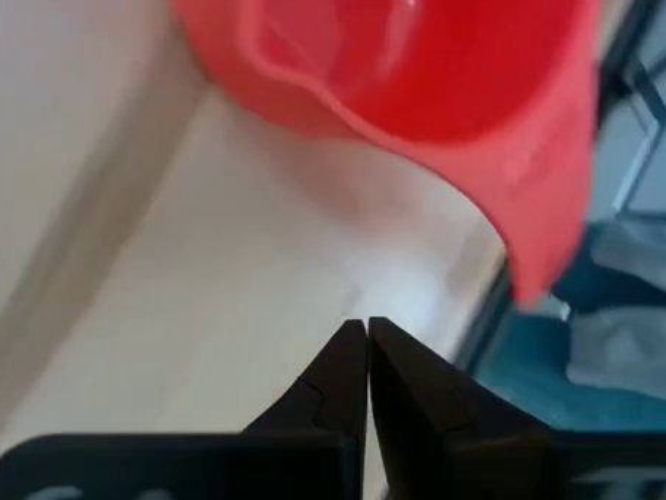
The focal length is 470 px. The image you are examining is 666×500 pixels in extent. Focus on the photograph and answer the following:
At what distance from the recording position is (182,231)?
11.7cm

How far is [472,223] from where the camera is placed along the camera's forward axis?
169 mm

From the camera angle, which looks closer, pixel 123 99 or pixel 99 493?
pixel 99 493

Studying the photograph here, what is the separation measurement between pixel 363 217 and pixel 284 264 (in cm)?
2.9

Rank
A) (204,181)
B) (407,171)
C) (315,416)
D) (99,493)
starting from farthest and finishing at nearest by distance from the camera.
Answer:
(407,171) → (204,181) → (315,416) → (99,493)

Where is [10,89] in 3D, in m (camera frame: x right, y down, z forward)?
(-0.065, -0.033, 0.094)

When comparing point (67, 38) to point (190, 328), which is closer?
point (67, 38)

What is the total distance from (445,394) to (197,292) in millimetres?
75

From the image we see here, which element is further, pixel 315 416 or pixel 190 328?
pixel 190 328

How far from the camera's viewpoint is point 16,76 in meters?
0.094

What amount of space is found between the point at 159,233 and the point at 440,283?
0.097 meters

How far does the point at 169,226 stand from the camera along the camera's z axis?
11.5 centimetres

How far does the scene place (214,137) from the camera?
0.117m

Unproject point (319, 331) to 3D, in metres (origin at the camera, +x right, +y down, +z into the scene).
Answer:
(-0.004, 0.025, 0.145)

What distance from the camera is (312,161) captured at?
132 millimetres

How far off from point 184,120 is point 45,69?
3.0 cm

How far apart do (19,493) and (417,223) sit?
13.4 cm

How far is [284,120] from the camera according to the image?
0.395 feet

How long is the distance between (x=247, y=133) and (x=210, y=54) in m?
0.021

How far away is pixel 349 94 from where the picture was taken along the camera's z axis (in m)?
0.124

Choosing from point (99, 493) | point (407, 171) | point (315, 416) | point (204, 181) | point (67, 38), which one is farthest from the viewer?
point (407, 171)

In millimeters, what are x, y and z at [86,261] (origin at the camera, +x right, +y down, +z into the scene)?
(-57, 3, 108)

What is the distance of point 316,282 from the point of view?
14.0cm
